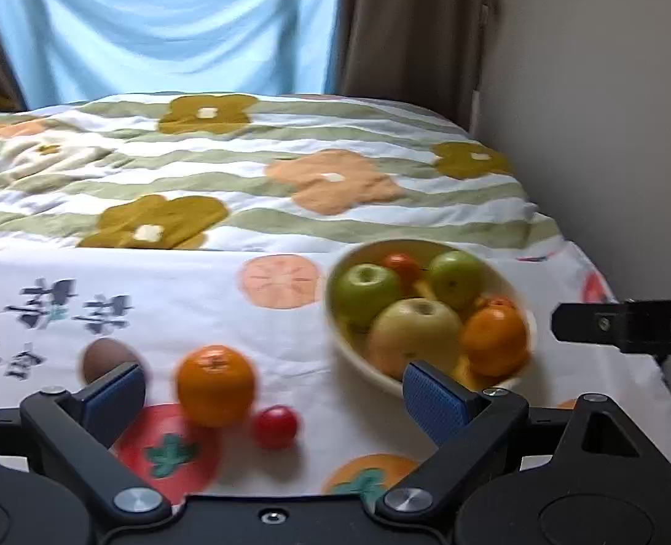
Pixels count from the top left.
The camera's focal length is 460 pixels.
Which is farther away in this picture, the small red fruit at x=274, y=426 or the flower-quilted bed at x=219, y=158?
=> flower-quilted bed
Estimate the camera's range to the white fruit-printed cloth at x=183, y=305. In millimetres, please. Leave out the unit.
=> 398
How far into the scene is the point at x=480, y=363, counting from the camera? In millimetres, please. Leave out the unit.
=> 350
